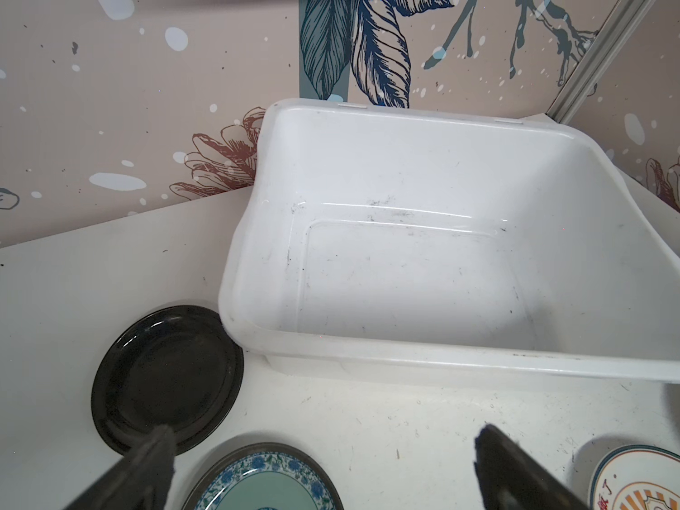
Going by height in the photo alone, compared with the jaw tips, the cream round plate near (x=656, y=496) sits lower.
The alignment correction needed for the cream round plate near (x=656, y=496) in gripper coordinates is 0.339 meters to the right and 0.247 meters down.
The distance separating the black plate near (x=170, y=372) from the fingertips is 0.299 meters.
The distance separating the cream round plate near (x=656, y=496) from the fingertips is 0.434 meters.
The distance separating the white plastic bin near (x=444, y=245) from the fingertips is 0.423 meters.
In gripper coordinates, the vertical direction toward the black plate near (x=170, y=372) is down.
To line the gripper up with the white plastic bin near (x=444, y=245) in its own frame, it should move 0.190 meters to the right and 0.097 meters down.
